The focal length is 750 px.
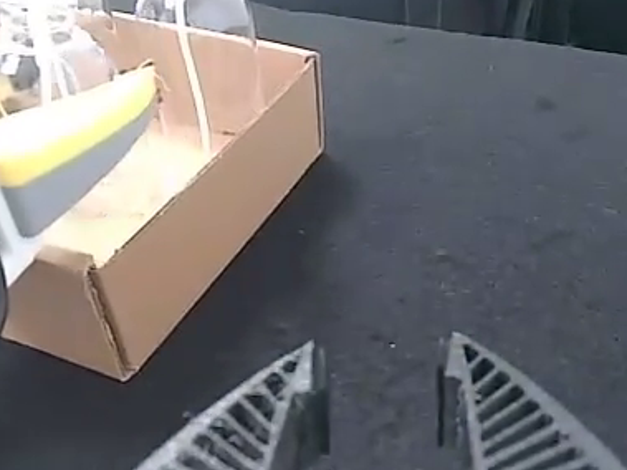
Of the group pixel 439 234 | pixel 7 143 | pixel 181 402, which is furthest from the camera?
pixel 439 234

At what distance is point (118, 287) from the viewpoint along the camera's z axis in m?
0.227

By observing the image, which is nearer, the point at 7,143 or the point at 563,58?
the point at 7,143

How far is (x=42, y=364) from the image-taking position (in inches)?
10.26

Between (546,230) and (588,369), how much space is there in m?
0.071

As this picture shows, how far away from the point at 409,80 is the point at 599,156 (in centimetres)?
11.0

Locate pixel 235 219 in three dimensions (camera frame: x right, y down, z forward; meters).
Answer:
(-0.028, -0.006, 0.275)

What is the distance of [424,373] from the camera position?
0.244 metres

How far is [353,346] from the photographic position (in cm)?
25.5

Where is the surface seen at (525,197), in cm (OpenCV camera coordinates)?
(8.9, -1.6, 31.0)

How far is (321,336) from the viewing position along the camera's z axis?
0.259 metres

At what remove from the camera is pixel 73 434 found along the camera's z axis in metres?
0.238

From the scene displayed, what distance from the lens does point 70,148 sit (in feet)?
0.678

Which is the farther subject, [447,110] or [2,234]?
[447,110]

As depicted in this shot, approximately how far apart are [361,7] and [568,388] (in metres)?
0.494

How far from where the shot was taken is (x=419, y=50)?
41.4 centimetres

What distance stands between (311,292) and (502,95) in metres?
0.163

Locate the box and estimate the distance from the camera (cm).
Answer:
[199, 252], 26.2 cm
